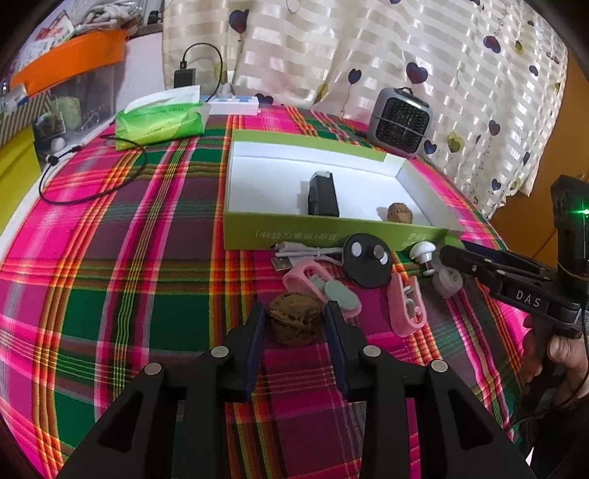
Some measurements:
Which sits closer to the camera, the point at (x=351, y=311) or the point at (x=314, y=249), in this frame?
The point at (x=351, y=311).
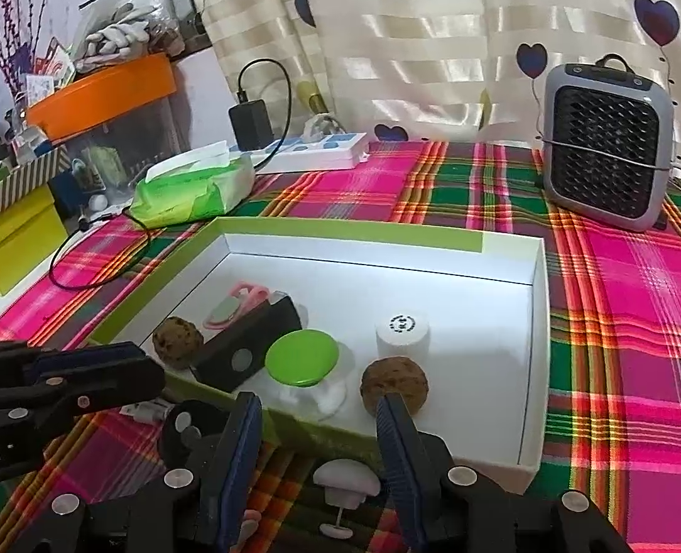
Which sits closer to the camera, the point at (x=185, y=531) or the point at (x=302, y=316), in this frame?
The point at (x=185, y=531).
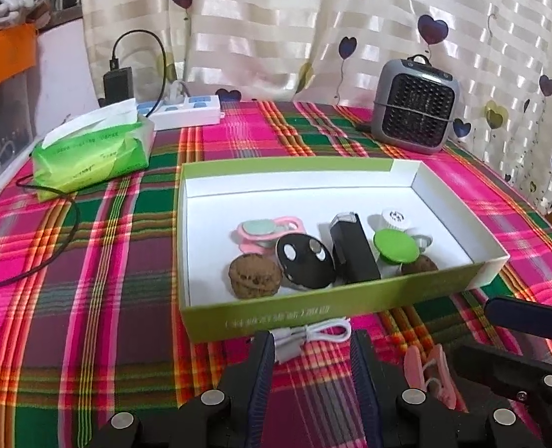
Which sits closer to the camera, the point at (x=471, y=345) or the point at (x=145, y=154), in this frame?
The point at (x=471, y=345).
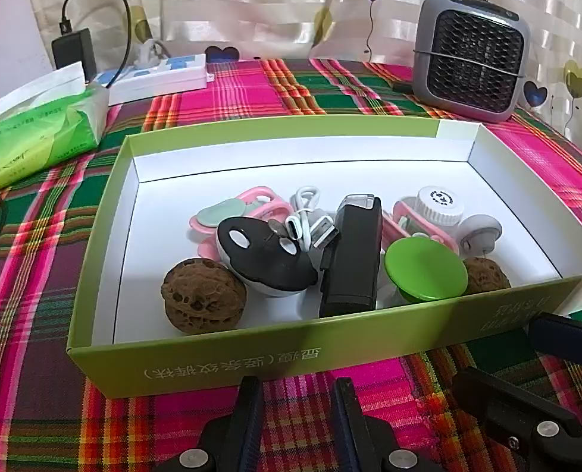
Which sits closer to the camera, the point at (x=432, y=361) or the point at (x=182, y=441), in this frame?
The point at (x=182, y=441).
